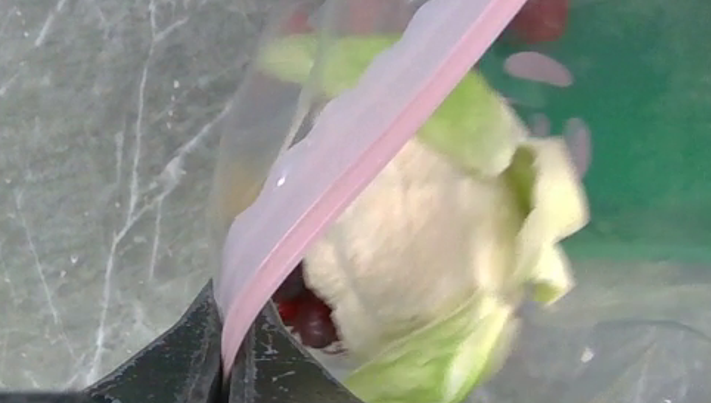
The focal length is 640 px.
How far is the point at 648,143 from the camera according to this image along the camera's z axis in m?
0.508

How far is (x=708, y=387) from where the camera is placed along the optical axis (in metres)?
0.533

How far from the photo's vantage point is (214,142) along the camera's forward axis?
45.3 cm

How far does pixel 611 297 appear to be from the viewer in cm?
51.6

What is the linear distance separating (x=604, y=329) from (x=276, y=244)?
0.456m

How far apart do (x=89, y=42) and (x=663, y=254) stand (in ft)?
1.508

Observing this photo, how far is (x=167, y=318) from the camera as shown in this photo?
1.456 feet

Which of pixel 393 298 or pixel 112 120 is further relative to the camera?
pixel 112 120

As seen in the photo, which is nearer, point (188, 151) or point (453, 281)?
point (453, 281)

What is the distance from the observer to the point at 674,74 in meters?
0.513

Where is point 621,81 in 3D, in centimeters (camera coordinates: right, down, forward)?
(19.6, -8.9, 50.7)

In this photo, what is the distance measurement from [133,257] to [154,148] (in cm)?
8.0

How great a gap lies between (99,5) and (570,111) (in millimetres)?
353

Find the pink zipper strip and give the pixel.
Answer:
(409, 76)

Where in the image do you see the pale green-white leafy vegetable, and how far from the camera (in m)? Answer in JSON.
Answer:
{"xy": [431, 251], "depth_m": 0.190}

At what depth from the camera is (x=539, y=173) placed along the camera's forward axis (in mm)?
196

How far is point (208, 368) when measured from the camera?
0.088 metres

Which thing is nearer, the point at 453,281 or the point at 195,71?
the point at 453,281

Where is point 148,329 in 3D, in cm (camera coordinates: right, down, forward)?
(-14.9, 9.2, 44.1)
